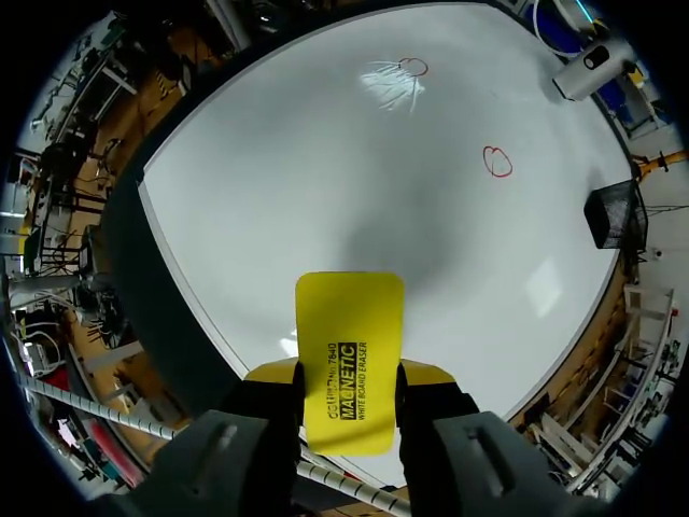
Input: How far does the yellow eraser at (349,335) lie from the point of view of this shot?
Options: 19.6cm | 9.2cm
Output: 9.2cm
Input: How far does pixel (307,335) lie from the point of view of this shot?
Options: 26.1cm | 9.3cm | 18.5cm | 13.1cm
Output: 9.3cm
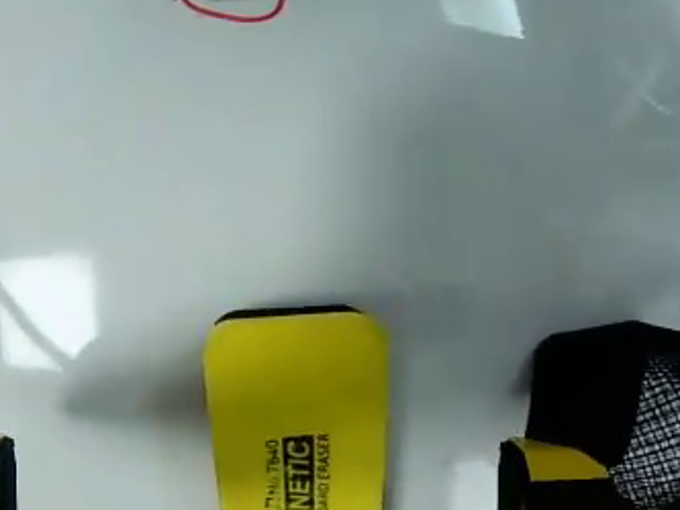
Input: How far does the yellow eraser at (293,457) lie from the point of view of this shot?
Options: 21.2cm | 41.6cm | 10.8cm | 81.6cm
Output: 10.8cm
Input: How far does pixel (74,158) lie from the point of view of this shot?
Options: 11.6cm | 98.5cm | 23.7cm | 48.3cm
Output: 11.6cm
